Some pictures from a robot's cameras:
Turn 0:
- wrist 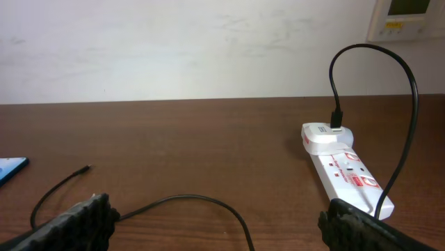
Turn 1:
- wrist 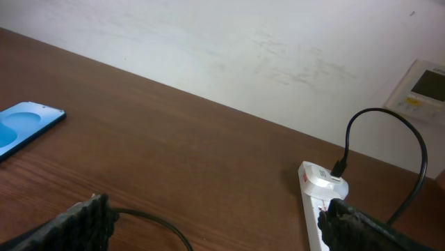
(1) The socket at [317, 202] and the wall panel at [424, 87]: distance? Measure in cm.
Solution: Roughly 42 cm.
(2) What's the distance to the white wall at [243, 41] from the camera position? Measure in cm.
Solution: Roughly 56 cm.
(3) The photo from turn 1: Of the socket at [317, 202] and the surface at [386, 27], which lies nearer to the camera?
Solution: The socket at [317, 202].
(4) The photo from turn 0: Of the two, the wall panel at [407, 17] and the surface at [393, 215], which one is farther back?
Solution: The wall panel at [407, 17].
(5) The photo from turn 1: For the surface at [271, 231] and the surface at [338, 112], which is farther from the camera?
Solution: The surface at [338, 112].
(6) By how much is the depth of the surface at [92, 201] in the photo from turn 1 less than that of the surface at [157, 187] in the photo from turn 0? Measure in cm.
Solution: 26 cm.
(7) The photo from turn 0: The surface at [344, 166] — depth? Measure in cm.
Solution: Roughly 32 cm.
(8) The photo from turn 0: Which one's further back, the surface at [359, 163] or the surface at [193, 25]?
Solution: The surface at [193, 25].
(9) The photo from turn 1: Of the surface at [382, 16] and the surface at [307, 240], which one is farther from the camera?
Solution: The surface at [382, 16].
